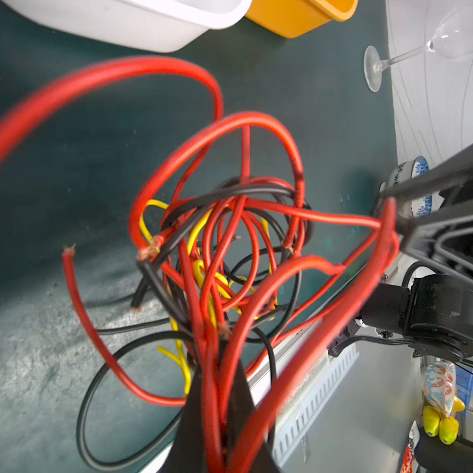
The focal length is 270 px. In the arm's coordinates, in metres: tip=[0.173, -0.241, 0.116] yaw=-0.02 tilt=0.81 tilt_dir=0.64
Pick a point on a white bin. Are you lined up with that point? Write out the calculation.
White bin: at (152, 25)
Spot straight below the gripper: (105, 307)
Error right in the image: about 0.013 m
Error up in the image: about 0.157 m
Image right, in the arm's axes = (cos(yaw), sin(yaw)) = (cos(-0.02), sin(-0.02)) = (1.000, -0.020)
Image up, in the arm's axes = (-sin(yaw), cos(yaw)) = (0.020, 1.000)
Move = error right * image right + error up * image up = 0.013 * (1.000, -0.020) + 0.157 * (0.020, 1.000) = (0.016, 0.157) m
Goal = tip + move = (0.173, -0.241) + (0.016, 0.157) = (0.189, -0.084) m
Distance to move = sqrt(0.016^2 + 0.157^2) = 0.158 m
Lined up (within 0.02 m)? 0.158 >= 0.02, so no
